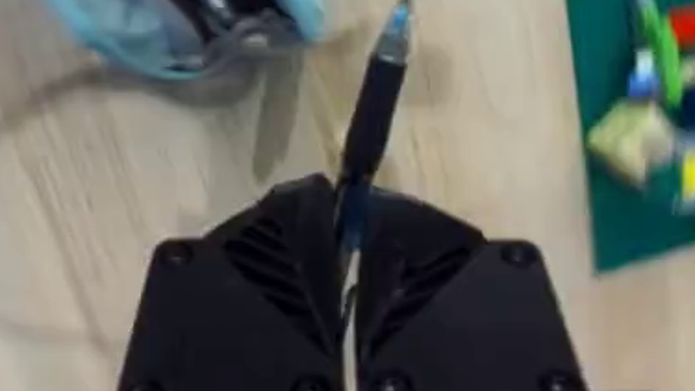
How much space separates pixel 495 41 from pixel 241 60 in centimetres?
13.1

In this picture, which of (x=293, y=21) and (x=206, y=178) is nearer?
(x=293, y=21)

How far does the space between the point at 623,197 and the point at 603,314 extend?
0.072 meters

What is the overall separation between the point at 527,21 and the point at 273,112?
14.1 centimetres

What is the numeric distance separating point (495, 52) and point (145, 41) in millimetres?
184

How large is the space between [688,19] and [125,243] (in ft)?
1.022

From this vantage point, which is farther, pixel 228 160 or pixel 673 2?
pixel 673 2

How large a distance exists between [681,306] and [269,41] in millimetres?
301

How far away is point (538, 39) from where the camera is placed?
35.4 cm

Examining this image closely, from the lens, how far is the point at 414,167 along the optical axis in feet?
1.165

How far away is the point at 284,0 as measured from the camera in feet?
0.812

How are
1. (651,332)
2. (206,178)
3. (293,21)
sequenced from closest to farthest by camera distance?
(293,21)
(206,178)
(651,332)

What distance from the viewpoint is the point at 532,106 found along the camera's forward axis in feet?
1.188

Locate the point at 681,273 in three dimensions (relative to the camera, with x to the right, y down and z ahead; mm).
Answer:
(200, 46, 412)

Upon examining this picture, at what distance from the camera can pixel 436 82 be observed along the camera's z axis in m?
0.346

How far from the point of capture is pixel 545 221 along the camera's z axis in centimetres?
38.1

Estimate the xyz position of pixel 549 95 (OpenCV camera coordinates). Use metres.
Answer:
(0.109, -0.054, 0.363)

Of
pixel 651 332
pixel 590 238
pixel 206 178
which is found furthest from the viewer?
pixel 651 332

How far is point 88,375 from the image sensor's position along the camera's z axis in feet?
1.123

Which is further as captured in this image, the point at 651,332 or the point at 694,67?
the point at 651,332

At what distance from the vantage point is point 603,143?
1.167ft

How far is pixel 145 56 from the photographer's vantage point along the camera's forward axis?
0.243 meters

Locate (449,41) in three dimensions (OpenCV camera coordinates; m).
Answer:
(0.052, -0.079, 0.343)
